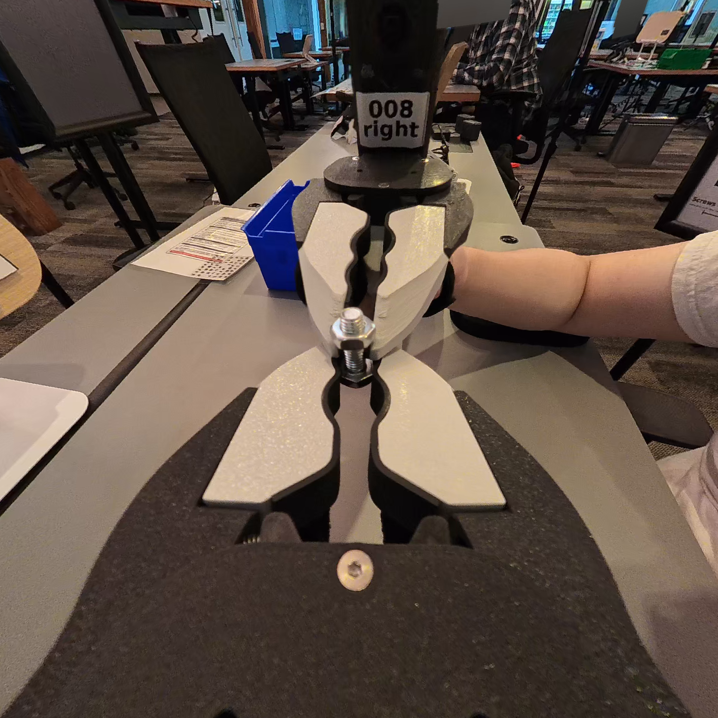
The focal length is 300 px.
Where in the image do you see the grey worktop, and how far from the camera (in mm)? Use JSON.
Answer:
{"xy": [194, 349], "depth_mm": 395}

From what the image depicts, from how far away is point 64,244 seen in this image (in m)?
2.14

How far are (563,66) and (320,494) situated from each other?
8.108ft

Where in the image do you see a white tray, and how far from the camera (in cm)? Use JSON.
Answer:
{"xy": [31, 419], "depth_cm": 31.8}

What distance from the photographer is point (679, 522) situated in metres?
0.25

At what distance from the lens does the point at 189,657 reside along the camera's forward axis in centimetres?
4.0

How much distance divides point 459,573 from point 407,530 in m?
0.23

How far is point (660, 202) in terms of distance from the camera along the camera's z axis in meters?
2.53

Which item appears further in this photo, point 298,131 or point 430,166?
point 298,131

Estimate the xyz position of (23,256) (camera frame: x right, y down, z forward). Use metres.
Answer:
(-0.300, -0.092, 0.270)

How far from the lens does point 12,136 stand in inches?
86.53

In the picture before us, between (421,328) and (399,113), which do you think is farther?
(421,328)

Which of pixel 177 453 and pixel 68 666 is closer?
pixel 68 666

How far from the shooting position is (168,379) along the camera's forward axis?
0.36m

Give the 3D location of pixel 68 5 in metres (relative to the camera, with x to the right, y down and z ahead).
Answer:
(-0.537, -0.654, 0.558)

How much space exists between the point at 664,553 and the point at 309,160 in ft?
4.33

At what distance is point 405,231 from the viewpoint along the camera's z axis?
136 mm

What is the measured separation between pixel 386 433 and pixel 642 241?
2.91 meters

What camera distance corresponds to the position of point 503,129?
1.73 metres

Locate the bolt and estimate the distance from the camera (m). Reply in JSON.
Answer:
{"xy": [351, 359], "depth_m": 0.108}

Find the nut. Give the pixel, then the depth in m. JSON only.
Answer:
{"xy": [352, 337], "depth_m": 0.099}
